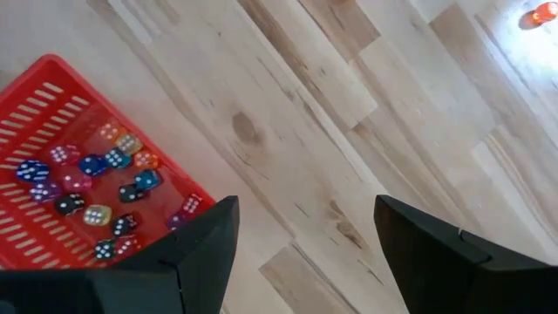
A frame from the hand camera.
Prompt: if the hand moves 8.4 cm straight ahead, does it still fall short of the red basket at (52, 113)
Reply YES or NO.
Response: YES

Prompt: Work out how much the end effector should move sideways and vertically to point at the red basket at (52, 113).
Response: Roughly 18.2 cm to the left and 1.2 cm up.

